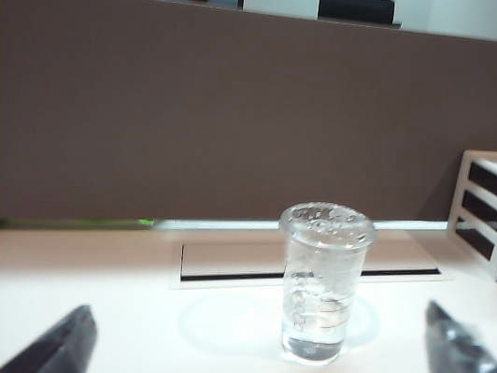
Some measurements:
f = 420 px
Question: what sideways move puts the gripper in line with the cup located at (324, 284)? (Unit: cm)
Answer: right 3.1 cm

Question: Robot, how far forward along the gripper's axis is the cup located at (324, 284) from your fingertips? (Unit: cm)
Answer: about 22.5 cm

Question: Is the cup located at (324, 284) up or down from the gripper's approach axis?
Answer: down

